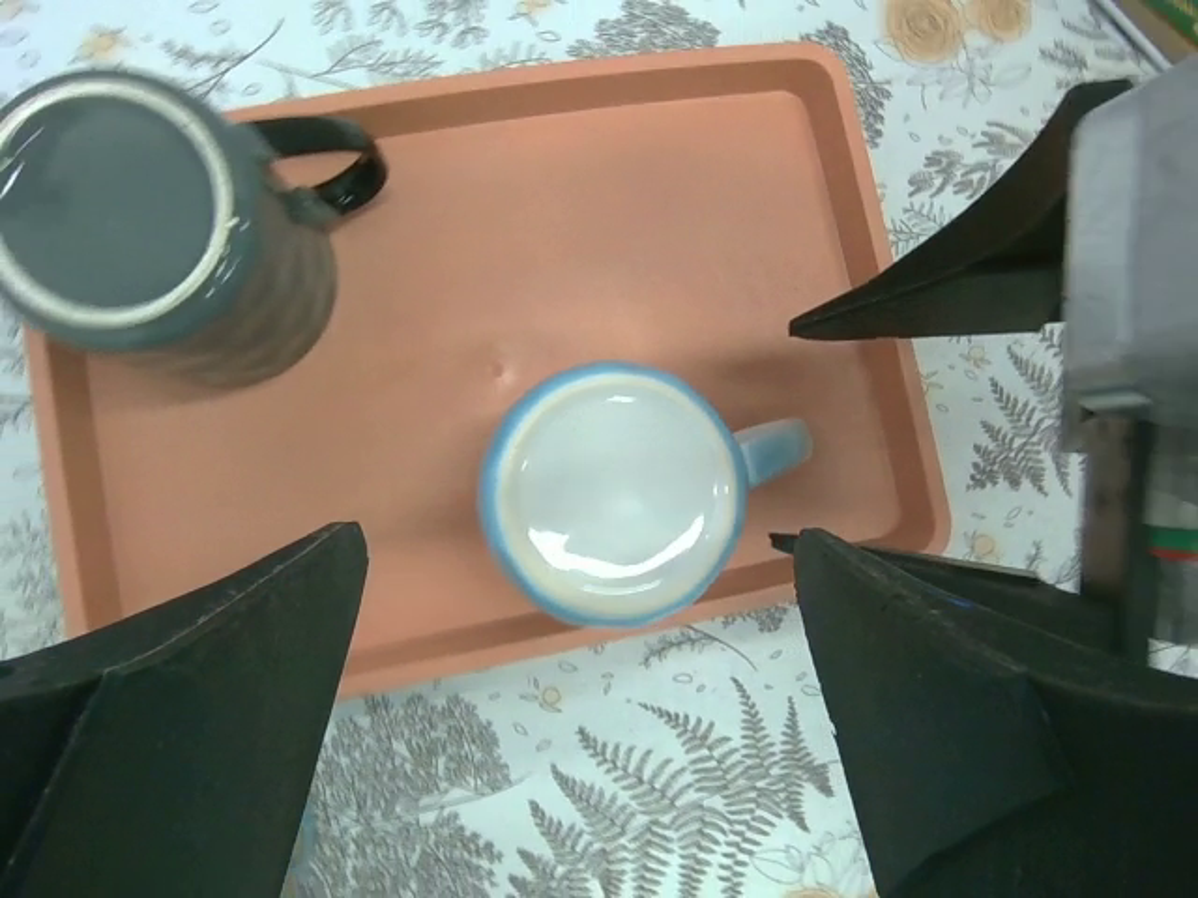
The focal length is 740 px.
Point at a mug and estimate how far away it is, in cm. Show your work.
Pixel: (618, 481)
Opposite edges: (533, 599), (692, 389)
Size in the image = √((692 − 533)² + (599 − 389)²) = 263 px
True size ≈ 7.8 cm
Distance from the camera = focal length × true size / size in the image = 740 × 7.8 / 263 = 21.9 cm
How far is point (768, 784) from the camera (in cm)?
32.7
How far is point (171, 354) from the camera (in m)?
0.22
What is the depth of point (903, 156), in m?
0.34
